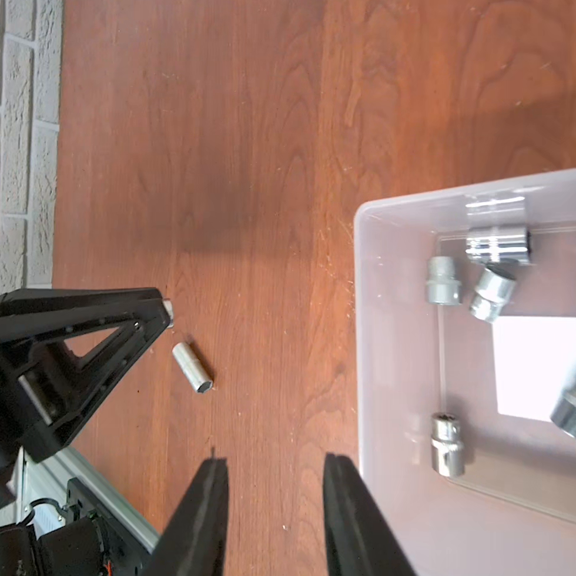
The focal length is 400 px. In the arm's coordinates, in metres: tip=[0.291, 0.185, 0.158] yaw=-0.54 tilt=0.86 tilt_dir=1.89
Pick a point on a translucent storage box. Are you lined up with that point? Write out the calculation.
Translucent storage box: at (530, 536)
Spot straight below the gripper: (470, 375)
Error right in the image ≈ 0.026 m
Error up in the image ≈ -0.066 m
Image right, in the arm's axes = (cos(yaw), sin(yaw)) = (cos(-0.54), sin(-0.54)) = (0.858, -0.514)
Image up, in the arm's axes = (-sin(yaw), cos(yaw)) = (0.514, 0.858)
Move = error right × image right + error up × image up = 0.026 × (0.858, -0.514) + (-0.066) × (0.514, 0.858) = (-0.012, -0.070) m
New position = tip + move = (0.291, 0.185) + (-0.012, -0.070) = (0.279, 0.115) m
Distance to move = √((-0.012)² + (-0.070)²) = 0.071 m
Lined up (within 0.02 m)? 0.071 ≥ 0.02, so no
